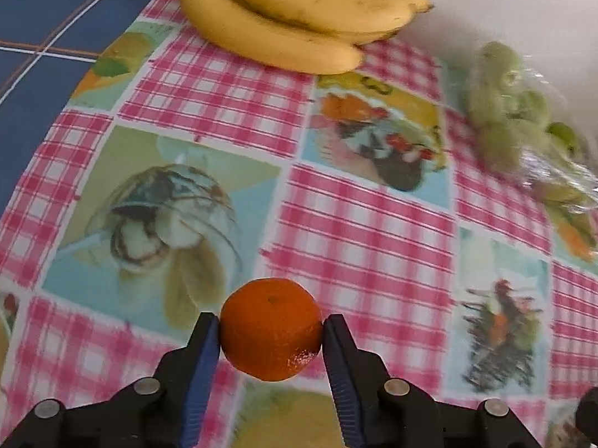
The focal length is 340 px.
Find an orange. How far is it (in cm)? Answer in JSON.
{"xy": [272, 326], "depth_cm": 11.3}
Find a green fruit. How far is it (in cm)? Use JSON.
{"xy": [531, 102], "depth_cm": 25.7}
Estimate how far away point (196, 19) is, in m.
0.23
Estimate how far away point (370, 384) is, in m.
0.08
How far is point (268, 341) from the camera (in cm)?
11.1
